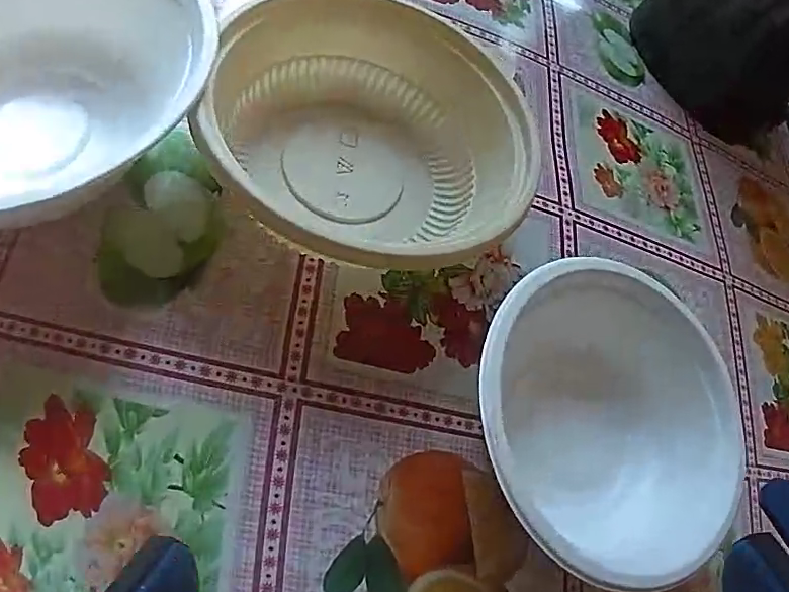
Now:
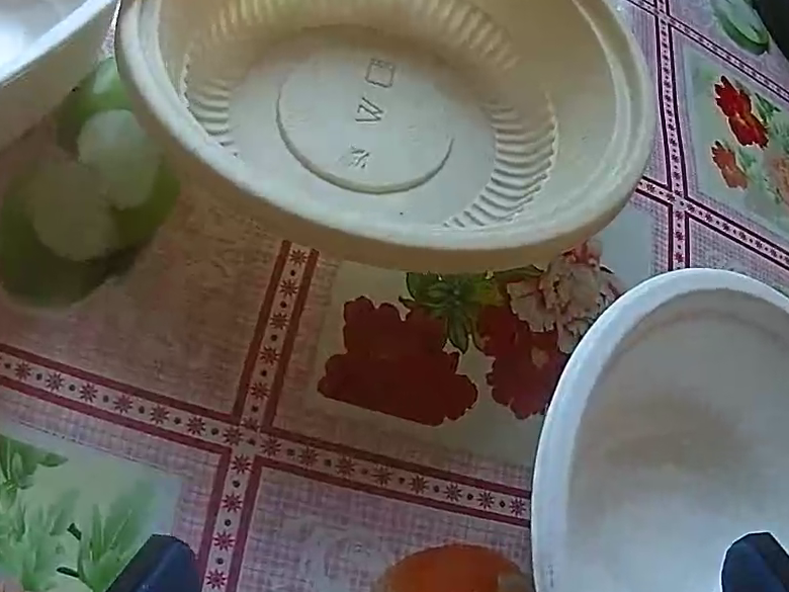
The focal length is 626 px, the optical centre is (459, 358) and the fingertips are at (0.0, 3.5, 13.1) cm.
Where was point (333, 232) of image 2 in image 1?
[333, 246]
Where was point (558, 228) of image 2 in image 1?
[480, 239]
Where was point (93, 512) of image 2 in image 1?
[191, 444]
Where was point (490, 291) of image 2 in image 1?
[437, 284]
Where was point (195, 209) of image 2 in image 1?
[238, 238]
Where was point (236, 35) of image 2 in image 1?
[247, 115]
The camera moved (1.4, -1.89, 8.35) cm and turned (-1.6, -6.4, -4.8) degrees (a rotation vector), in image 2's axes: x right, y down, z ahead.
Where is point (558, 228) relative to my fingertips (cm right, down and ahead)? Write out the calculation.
In image 1: (480, 239)
Lens distortion: small
Without the rotation = (480, 239) rotated by (1.6, 6.4, 4.8) degrees = (562, 225)
Shift in x = 562 - 558 = 4 px, too small to triangulate
Estimated depth: about 13.1 cm
Right of the camera = (x - centre x) * depth / focal length = (558 - 459) * 13.1 / 626 = 2.1 cm
Down from the camera = (y - centre y) * depth / focal length = (228 - 358) * 13.1 / 626 = -2.7 cm
Offset = (right, down, depth) - fingertips = (2.1, -2.7, 13.1) - (0.0, 3.5, 13.1) = (2.1, -6.2, 0.0) cm
If I closed now, would that point be between the fingertips? no
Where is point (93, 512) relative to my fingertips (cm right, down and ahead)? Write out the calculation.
In image 1: (191, 444)
Lens distortion: too large to triangulate
Estimated depth: about 12.3 cm
Right of the camera: about -8.4 cm
Down from the camera: about 3.5 cm
Offset = (right, down, depth) - fingertips = (-8.4, 3.5, 12.3) - (0.0, 3.5, 13.1) = (-8.4, 0.0, -0.8) cm
If I closed now, would that point be between the fingertips? no
